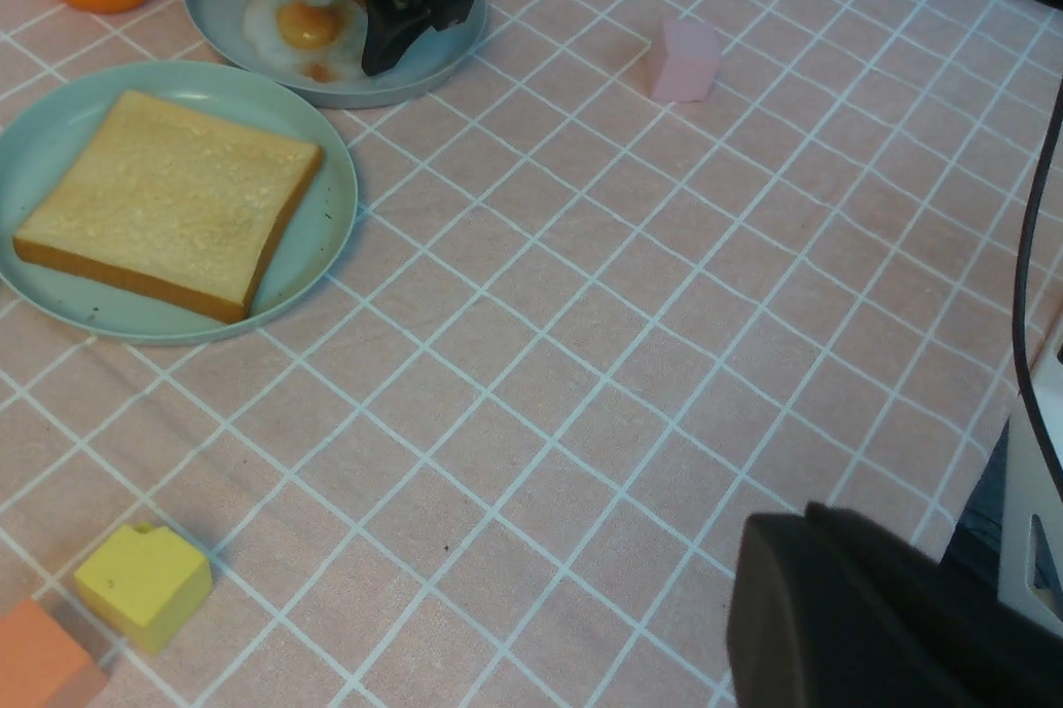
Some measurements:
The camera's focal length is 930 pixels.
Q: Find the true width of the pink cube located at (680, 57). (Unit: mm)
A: about 43 mm
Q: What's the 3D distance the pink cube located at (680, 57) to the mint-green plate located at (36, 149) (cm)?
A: about 37.1 cm
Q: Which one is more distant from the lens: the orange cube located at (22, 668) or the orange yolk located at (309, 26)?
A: the orange yolk
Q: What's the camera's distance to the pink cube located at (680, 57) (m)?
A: about 0.559 m
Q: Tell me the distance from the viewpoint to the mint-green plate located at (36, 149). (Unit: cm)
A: about 49.8 cm
